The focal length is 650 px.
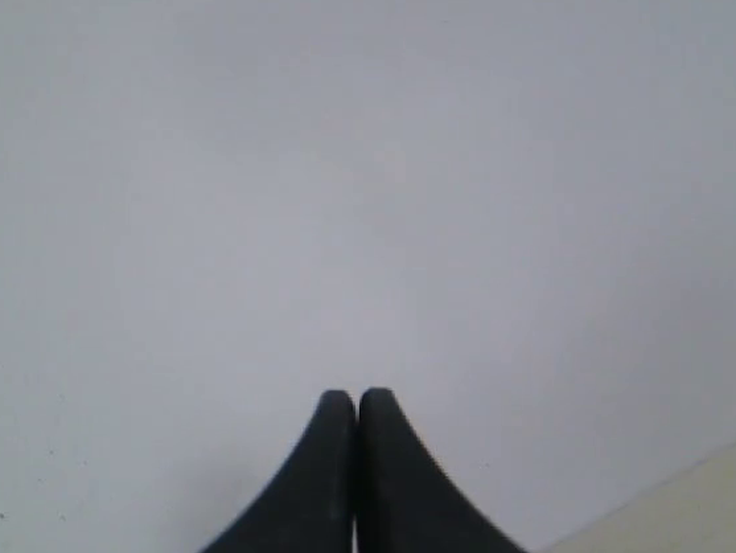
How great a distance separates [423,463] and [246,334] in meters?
0.612

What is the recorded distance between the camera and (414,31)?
0.633 m

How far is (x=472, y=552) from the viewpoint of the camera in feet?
0.233

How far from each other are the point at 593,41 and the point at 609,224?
0.175 metres

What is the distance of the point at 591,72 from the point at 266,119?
0.321 metres

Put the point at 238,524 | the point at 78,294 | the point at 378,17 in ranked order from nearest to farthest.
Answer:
the point at 238,524 < the point at 378,17 < the point at 78,294

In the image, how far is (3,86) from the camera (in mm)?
678

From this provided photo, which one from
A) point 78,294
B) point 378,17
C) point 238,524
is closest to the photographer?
point 238,524

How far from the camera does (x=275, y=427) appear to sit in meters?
0.696

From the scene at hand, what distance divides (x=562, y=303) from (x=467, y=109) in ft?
0.703

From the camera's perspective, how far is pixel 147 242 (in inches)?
27.00

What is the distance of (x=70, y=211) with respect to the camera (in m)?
0.690

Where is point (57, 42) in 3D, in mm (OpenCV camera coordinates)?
(-320, -241, 666)

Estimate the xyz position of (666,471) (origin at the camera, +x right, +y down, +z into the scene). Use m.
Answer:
(0.294, 0.191, 0.662)

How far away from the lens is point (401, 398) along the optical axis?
26.79 inches

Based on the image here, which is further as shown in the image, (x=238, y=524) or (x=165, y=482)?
(x=165, y=482)

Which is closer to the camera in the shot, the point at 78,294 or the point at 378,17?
the point at 378,17

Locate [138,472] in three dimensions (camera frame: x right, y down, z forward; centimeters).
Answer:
(-24.9, 21.2, 71.6)

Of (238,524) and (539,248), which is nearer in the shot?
(238,524)

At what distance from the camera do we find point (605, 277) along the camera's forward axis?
0.649 metres

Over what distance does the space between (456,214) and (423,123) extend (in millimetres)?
97

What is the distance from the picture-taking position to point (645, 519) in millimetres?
629

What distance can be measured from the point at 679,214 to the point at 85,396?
639 mm
